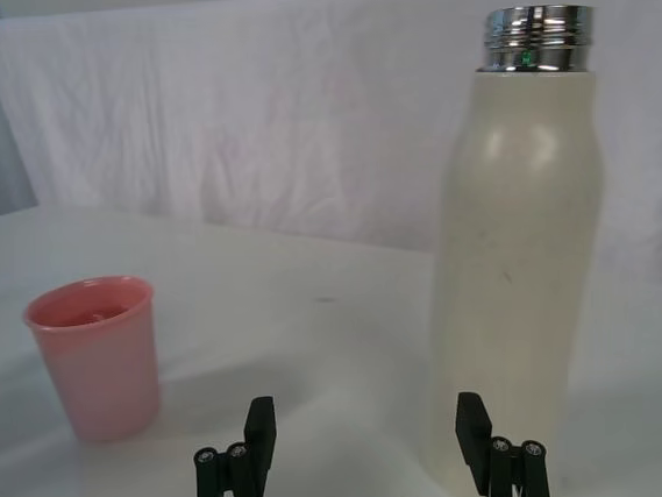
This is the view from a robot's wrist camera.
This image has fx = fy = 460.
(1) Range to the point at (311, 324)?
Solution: It's roughly 0.406 m from the lens.
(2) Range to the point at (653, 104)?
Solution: It's roughly 0.464 m from the lens.
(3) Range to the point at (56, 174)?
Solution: It's roughly 0.897 m from the lens.
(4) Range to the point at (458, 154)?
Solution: It's roughly 0.183 m from the lens.
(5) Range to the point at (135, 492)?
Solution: It's roughly 0.242 m from the lens.
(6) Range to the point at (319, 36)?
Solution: It's roughly 0.594 m from the lens.
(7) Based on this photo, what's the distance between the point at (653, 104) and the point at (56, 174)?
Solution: 0.964 m
